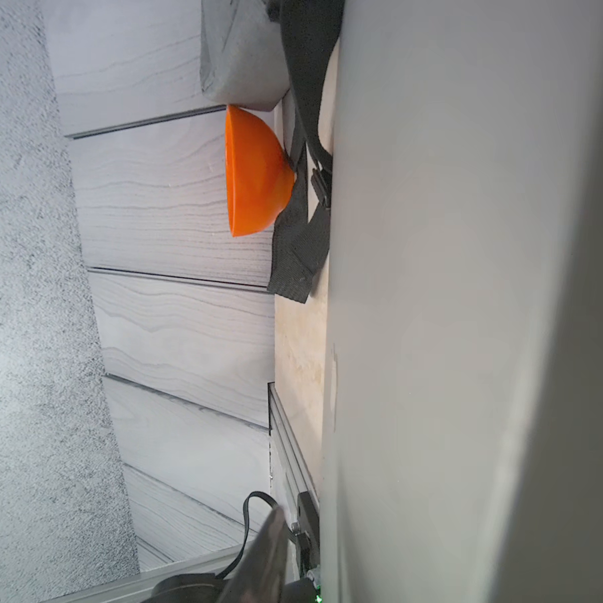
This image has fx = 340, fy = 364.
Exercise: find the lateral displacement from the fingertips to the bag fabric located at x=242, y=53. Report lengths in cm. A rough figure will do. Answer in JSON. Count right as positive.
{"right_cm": -6}
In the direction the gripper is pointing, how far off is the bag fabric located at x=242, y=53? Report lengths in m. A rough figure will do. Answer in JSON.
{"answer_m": 0.18}
